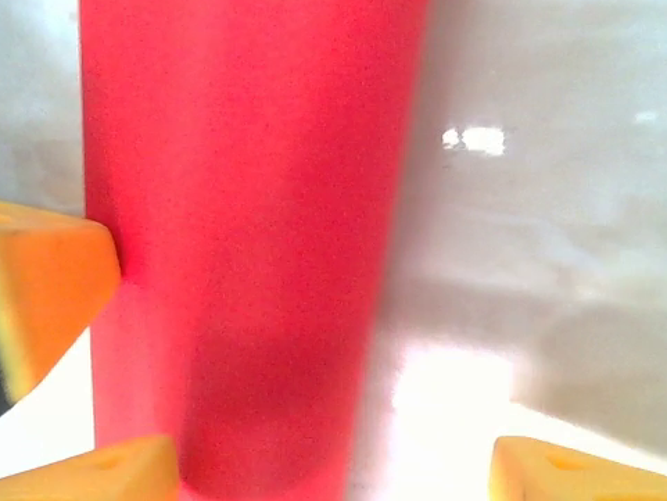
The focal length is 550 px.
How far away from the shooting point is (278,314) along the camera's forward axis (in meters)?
0.100

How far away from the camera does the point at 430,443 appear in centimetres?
11.5

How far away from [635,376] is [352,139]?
0.214ft

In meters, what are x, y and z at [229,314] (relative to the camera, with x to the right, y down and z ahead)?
(-0.019, 0.012, 0.102)

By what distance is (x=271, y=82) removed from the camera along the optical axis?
0.090m

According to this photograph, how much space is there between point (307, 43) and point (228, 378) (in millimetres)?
62

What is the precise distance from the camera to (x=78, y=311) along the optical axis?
4.06 inches

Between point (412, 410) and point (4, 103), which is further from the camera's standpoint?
point (4, 103)

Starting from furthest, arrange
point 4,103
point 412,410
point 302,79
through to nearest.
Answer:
point 4,103 → point 412,410 → point 302,79

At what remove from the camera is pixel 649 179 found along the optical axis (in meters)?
0.088

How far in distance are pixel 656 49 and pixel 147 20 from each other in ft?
0.290

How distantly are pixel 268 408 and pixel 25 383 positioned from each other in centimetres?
4.3

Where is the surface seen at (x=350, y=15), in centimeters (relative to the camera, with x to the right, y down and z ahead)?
(0.3, -3.7, 8.6)

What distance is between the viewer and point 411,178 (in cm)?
10.3

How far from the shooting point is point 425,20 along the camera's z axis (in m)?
0.094

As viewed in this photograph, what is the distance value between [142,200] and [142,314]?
2.5 cm

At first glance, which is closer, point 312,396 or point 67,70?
point 312,396

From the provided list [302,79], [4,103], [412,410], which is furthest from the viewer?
[4,103]

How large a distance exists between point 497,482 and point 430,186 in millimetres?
52

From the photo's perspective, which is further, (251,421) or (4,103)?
(4,103)

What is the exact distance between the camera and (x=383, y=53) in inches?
3.50

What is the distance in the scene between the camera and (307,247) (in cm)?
9.6

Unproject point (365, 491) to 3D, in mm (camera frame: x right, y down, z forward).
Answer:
(7, 55, 124)
